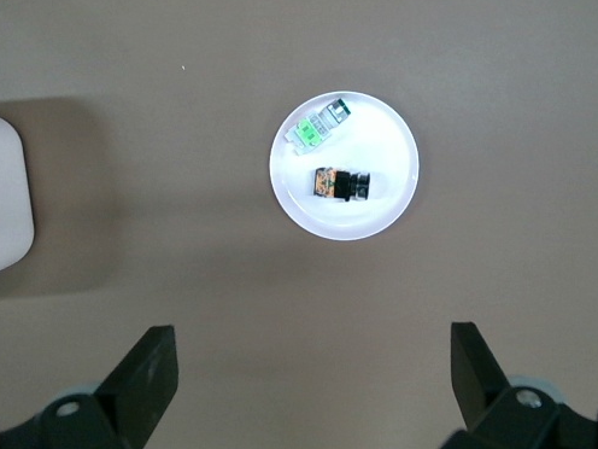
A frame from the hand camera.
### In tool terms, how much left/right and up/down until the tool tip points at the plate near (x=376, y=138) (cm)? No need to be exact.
6cm to the right; 4cm up

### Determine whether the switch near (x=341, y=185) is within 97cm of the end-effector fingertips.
yes

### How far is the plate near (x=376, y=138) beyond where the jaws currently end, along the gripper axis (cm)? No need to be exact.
43cm

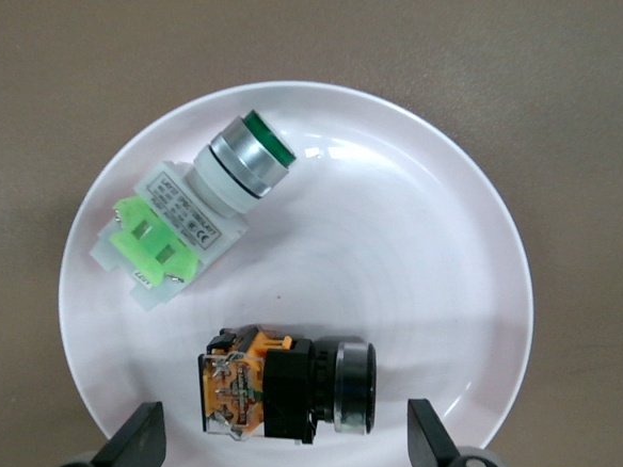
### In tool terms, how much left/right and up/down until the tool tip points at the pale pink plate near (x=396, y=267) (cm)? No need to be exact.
5cm to the right; 5cm up

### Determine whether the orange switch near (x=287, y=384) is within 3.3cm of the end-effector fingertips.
yes

